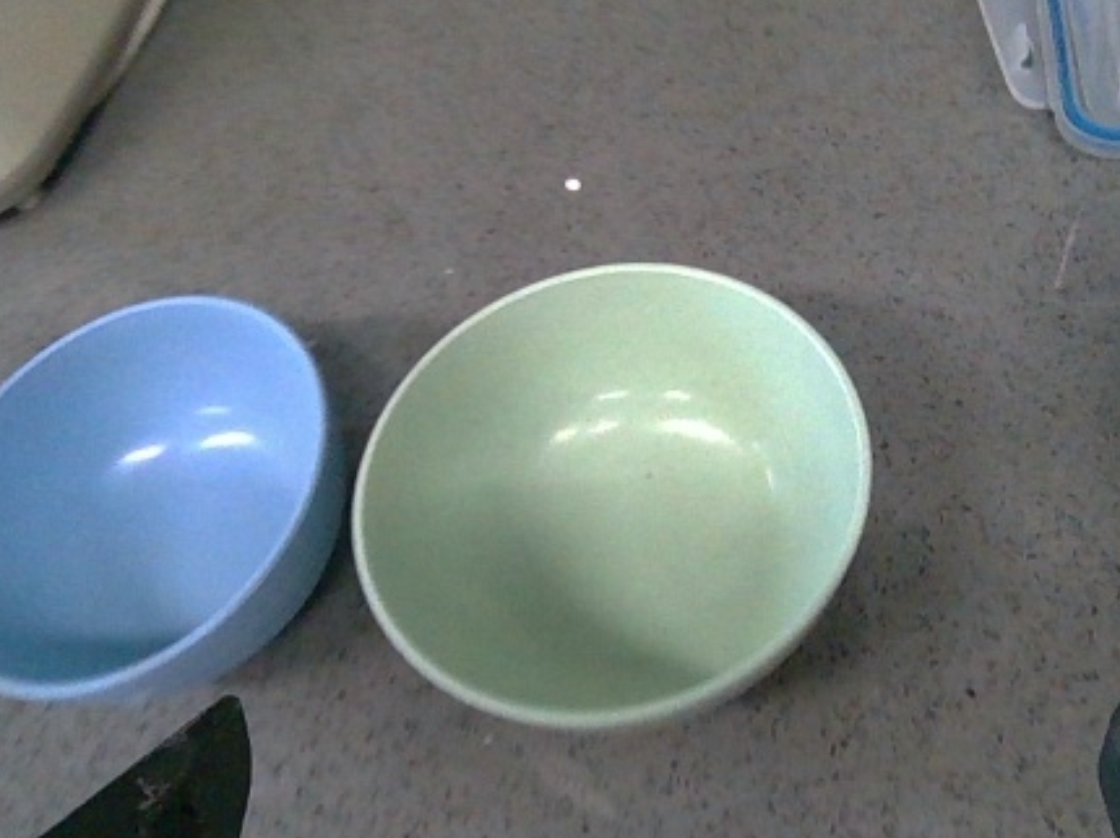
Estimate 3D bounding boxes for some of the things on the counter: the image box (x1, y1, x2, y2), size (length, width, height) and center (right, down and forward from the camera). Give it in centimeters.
1. light green bowl: [352, 265, 870, 729]; [12.6, 12.5, 5.4]; [1.7, 2.8, 28.0] cm

